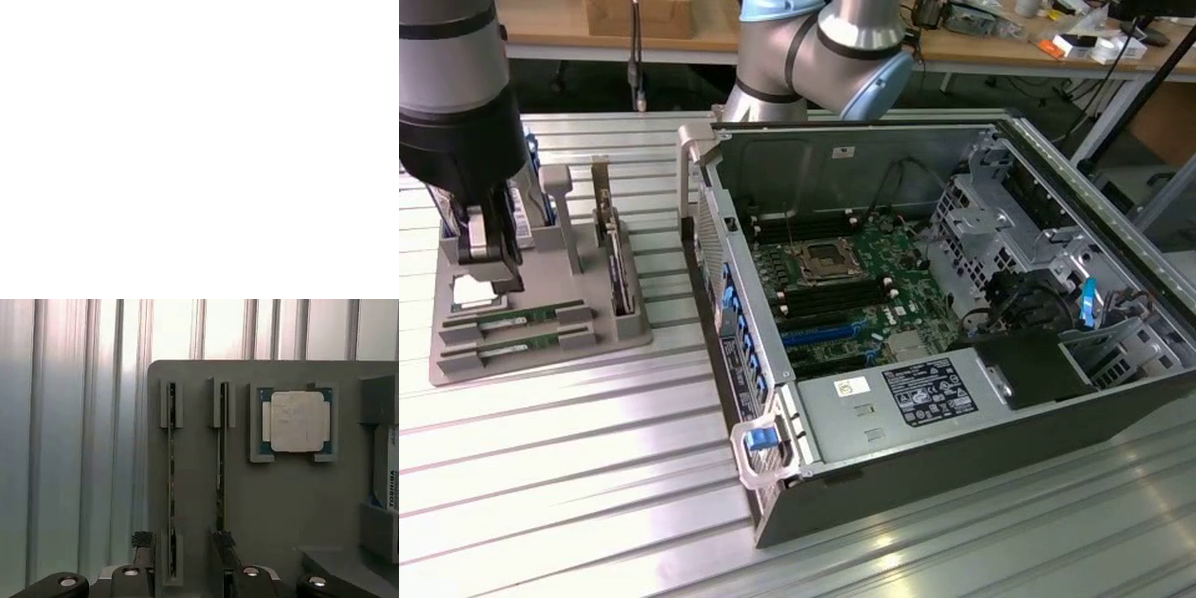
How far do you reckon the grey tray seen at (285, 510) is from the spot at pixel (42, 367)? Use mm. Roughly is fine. 212
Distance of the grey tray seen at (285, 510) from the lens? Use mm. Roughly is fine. 289
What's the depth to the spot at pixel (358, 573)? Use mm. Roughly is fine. 256
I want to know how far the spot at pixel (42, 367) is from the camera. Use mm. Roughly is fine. 268
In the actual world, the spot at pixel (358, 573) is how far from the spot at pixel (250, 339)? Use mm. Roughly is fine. 178
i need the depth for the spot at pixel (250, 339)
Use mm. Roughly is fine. 286
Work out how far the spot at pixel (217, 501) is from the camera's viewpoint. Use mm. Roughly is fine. 279
